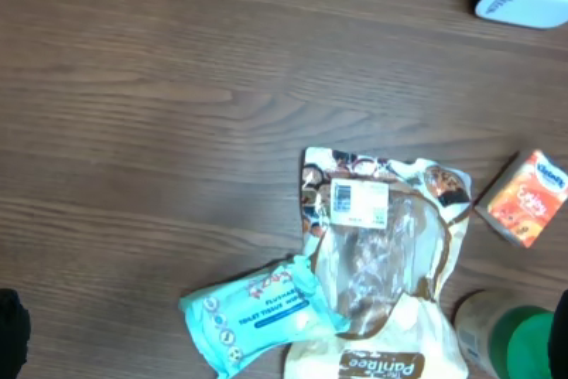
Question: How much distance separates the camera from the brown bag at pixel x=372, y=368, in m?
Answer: ~0.379 m

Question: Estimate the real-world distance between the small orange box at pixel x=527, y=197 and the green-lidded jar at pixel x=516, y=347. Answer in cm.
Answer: ~13.3 cm

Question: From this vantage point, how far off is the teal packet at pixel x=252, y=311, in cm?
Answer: ~37.4 cm

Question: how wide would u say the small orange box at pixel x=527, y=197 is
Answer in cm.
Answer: ~7.8 cm

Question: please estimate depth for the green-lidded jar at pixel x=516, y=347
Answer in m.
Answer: ~0.332 m

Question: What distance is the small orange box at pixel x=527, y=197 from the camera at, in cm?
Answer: ~40.1 cm

